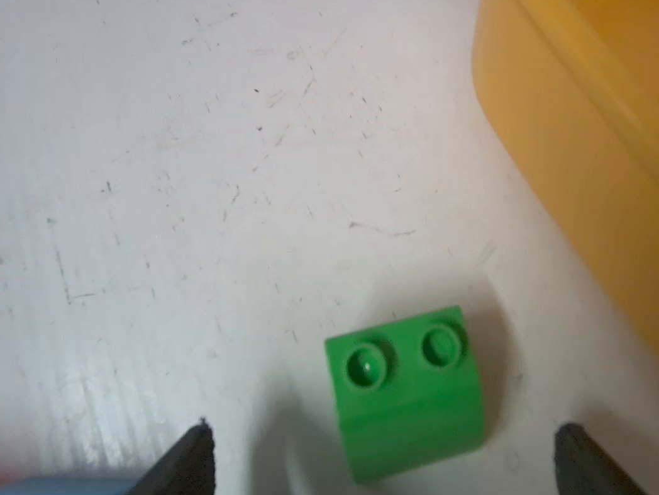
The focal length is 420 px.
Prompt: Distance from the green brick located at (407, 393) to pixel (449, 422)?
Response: 0.011 m

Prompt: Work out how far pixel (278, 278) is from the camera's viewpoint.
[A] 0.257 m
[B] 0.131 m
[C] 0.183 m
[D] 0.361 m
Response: [B] 0.131 m

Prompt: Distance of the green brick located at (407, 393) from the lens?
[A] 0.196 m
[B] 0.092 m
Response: [B] 0.092 m

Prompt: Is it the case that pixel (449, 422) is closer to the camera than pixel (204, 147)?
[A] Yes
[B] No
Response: [A] Yes

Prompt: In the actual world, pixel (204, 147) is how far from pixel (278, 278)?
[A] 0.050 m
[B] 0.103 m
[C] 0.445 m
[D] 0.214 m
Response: [A] 0.050 m

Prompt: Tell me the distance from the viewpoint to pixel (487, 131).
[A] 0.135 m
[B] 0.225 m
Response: [A] 0.135 m

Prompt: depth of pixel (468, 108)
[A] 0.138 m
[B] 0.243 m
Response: [A] 0.138 m

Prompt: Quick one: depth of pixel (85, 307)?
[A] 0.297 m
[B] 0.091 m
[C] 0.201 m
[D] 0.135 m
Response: [D] 0.135 m

